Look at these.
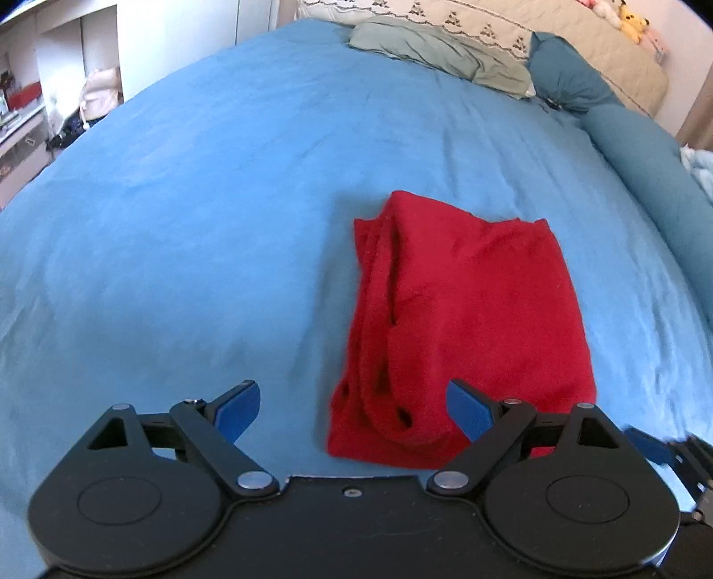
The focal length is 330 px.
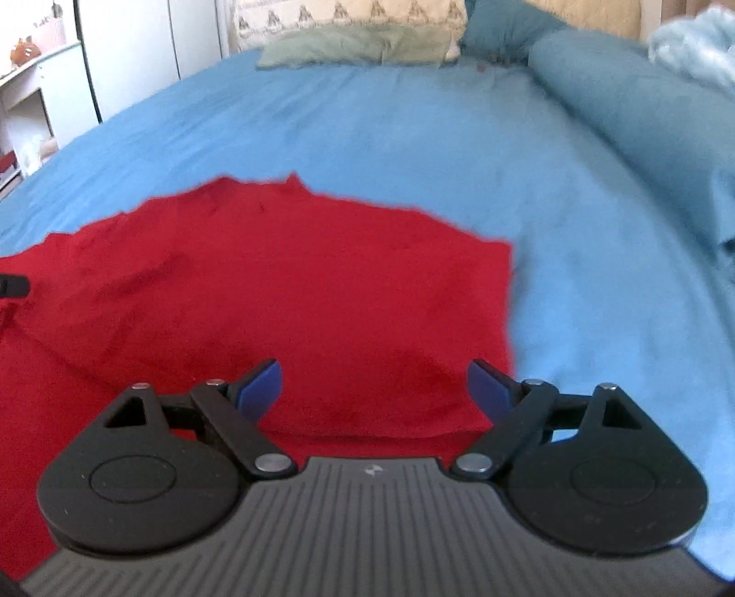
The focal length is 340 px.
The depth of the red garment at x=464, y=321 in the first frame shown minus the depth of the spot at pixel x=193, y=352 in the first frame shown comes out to 51 mm.
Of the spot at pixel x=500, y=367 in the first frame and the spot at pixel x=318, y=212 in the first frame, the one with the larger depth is the spot at pixel x=318, y=212 in the first frame.
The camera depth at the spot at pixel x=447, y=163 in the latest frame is 306 mm.
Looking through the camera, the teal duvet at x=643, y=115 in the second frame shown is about 288 mm away.
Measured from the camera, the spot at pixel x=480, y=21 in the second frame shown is 894 mm away.
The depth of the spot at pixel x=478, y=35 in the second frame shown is 910 mm.
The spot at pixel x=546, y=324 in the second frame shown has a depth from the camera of 159 mm.
